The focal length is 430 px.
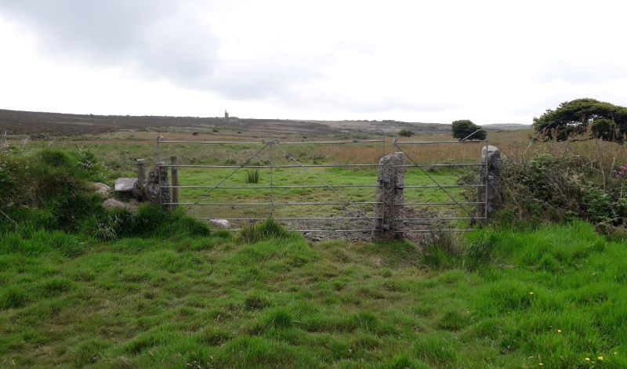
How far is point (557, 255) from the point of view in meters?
6.36

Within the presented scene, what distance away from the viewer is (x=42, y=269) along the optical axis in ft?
20.8

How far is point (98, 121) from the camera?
7394cm

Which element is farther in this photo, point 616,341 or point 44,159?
point 44,159

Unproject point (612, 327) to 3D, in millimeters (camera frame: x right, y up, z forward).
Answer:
(2987, -1425, 4312)

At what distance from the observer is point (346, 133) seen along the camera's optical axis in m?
62.9

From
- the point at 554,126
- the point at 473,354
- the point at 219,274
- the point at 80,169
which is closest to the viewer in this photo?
the point at 473,354

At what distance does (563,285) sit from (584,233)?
208cm

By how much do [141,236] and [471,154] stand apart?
1354cm

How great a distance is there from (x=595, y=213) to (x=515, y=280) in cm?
331

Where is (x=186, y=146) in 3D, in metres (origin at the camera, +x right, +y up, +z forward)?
(-10.14, 3.08, 34.59)

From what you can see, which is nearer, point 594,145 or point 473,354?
point 473,354

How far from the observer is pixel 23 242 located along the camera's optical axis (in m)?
7.14

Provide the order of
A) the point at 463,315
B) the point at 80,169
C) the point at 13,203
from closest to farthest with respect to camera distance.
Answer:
the point at 463,315 → the point at 13,203 → the point at 80,169

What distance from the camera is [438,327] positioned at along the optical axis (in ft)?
15.6

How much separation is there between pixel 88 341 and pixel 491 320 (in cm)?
425

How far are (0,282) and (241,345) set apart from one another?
3956 millimetres

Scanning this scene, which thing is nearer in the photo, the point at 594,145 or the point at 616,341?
the point at 616,341

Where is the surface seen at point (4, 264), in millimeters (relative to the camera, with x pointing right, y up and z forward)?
(-4621, -1195, 6453)

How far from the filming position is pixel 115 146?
3048cm

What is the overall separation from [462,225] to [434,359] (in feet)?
18.6

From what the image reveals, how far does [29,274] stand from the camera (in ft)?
20.2

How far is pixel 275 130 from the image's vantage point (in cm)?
7294
